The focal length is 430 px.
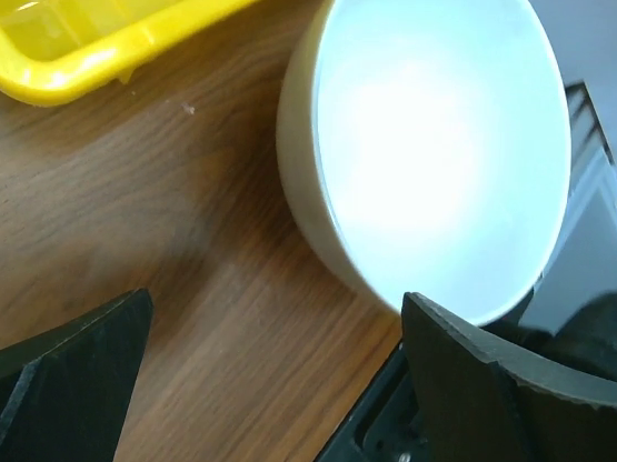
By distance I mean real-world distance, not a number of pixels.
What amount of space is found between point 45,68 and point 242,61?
123mm

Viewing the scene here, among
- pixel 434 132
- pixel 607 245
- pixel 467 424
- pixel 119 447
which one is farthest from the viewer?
pixel 607 245

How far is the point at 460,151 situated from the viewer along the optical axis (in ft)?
0.918

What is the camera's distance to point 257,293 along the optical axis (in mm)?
246

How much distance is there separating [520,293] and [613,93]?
309mm

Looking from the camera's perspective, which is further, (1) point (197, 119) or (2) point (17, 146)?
(1) point (197, 119)

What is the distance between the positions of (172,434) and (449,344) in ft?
0.568

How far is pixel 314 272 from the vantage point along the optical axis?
266mm

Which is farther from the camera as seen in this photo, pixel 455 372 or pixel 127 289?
pixel 127 289

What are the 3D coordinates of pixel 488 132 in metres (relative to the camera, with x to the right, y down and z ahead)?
(0.113, -0.062, 0.274)

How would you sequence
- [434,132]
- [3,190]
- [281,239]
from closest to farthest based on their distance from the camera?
1. [3,190]
2. [281,239]
3. [434,132]

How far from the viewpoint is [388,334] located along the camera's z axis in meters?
0.299

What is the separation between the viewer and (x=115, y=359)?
119 mm

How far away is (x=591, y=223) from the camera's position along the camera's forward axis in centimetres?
43.7

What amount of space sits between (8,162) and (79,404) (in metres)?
0.132

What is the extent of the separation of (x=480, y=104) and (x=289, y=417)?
224 millimetres

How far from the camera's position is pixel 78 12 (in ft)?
0.633

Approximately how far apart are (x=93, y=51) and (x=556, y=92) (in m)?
0.244

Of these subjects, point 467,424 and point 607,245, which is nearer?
point 467,424

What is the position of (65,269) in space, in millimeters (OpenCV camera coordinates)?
(-111, 17, 194)

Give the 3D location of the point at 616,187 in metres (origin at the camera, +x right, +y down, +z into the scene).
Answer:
(0.327, -0.047, 0.464)

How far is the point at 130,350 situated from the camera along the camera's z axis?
13.0 cm

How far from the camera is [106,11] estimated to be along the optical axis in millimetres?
199
